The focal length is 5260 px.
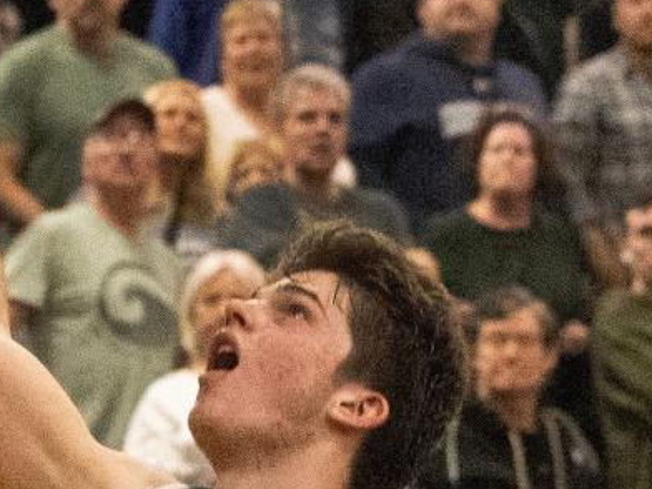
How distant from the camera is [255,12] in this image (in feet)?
56.1

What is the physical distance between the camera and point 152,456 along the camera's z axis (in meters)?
13.8

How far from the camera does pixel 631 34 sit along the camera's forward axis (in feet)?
61.1

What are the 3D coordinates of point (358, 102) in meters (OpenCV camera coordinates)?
(0.11, -0.48, 17.92)

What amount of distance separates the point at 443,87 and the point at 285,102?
1.72 m

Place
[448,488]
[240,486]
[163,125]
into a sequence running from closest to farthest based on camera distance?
[240,486]
[448,488]
[163,125]

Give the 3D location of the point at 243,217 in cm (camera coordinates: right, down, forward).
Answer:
(-25, -8, 1584)

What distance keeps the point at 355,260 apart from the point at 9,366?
418 mm

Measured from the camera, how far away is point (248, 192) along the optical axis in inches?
626

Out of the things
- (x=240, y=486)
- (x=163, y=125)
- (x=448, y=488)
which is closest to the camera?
(x=240, y=486)

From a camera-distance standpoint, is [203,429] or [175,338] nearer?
[203,429]

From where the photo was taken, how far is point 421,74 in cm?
1783

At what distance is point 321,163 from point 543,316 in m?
1.79

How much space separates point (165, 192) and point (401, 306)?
10637mm

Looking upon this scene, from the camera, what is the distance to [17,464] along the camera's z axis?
6.02 metres

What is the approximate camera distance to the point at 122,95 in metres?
17.1

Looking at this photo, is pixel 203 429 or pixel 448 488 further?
pixel 448 488

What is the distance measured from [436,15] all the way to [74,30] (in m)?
1.36

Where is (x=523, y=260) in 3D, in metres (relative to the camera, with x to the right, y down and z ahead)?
(0.61, 0.05, 16.33)

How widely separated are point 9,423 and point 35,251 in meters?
9.53

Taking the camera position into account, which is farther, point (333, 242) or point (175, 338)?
point (175, 338)

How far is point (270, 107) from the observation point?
17161 mm

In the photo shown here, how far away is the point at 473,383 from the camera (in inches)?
577
